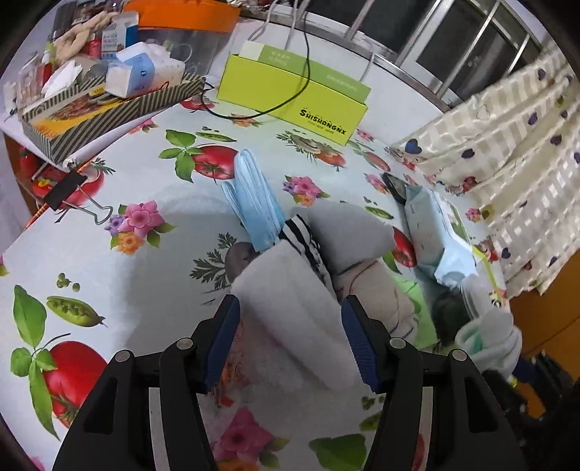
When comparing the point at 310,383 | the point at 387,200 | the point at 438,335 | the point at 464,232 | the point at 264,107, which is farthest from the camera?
the point at 264,107

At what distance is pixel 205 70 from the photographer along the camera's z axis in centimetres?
43.6

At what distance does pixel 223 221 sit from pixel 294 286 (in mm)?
91

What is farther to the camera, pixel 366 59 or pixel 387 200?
pixel 366 59

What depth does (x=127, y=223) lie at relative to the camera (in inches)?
5.75

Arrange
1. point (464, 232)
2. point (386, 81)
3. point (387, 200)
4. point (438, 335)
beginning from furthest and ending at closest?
point (386, 81), point (387, 200), point (464, 232), point (438, 335)

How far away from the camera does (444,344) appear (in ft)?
0.626

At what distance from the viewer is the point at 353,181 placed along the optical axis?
319mm

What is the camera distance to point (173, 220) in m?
0.167

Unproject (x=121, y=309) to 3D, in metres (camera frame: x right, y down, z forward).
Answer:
(-0.109, 0.043, 0.111)

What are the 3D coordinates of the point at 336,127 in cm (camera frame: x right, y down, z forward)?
(9.1, -21.8, 37.5)

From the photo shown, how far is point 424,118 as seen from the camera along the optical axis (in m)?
0.448

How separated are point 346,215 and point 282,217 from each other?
0.159 feet

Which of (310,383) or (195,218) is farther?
(195,218)

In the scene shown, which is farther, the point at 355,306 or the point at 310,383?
the point at 310,383

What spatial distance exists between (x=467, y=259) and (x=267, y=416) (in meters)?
0.281

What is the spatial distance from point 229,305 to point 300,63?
38.7 centimetres

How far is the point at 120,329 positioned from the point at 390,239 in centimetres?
18.8

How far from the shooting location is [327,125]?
37.3 centimetres

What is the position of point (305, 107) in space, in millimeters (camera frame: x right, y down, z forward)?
(31, -247, 350)

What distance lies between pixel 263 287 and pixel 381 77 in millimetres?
580

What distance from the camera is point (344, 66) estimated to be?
41.1 cm

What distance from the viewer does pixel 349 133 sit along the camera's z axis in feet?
1.250
